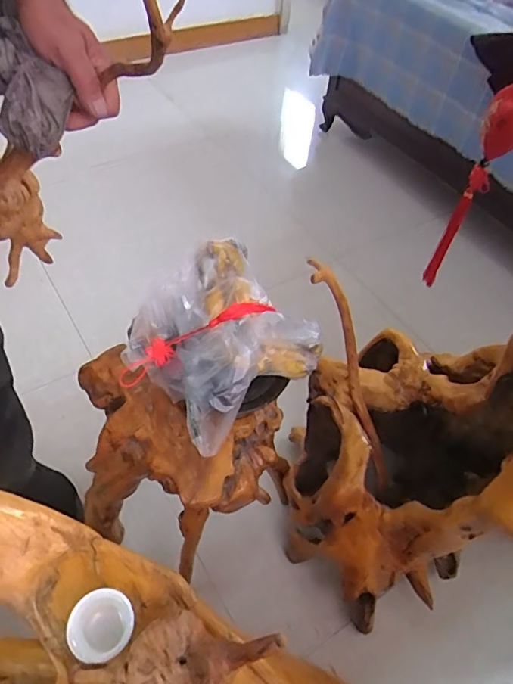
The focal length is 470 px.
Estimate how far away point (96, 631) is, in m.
0.463
